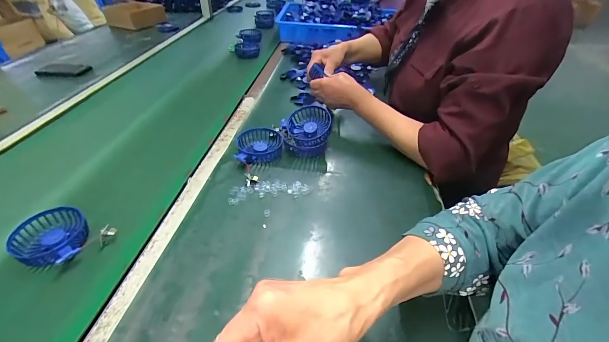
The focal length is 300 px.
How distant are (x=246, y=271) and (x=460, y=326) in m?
0.270

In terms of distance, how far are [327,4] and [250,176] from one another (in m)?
1.020

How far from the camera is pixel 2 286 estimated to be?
1.263 ft

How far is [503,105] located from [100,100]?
104.0cm

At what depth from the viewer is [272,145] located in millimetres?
615

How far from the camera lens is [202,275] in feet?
1.291

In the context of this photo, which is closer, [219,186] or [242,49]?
[219,186]

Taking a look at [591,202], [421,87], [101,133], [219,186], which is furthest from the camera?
[101,133]

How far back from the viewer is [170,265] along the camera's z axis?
40.1 centimetres

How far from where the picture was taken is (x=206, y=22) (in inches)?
49.98

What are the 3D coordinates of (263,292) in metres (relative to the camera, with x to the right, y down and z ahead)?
(-0.029, 0.086, 0.213)

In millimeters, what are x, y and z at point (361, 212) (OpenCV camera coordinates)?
(97, 70, 513)

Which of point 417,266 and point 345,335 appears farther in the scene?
point 417,266

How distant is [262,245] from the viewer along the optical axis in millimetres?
433

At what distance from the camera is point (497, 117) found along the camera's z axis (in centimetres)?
48.6

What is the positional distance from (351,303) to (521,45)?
0.464 m

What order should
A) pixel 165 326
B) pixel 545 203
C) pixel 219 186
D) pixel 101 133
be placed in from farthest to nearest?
1. pixel 101 133
2. pixel 219 186
3. pixel 165 326
4. pixel 545 203

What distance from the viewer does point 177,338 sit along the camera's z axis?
0.339 meters

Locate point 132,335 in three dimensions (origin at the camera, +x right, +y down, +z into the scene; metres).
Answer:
(-0.195, 0.186, 0.343)

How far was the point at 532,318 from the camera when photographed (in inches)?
9.19

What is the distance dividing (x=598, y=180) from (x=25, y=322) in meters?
0.588

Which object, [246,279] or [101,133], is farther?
[101,133]

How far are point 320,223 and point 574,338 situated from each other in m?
0.316
